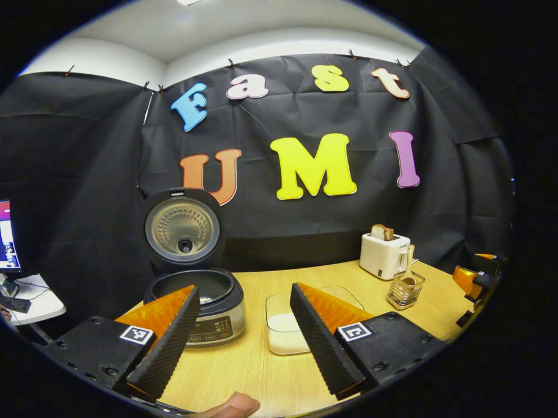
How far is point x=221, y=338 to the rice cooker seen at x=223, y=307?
~8.7 cm

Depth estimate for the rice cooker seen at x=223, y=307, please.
~26.1 cm

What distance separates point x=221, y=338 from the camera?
~25.5 cm

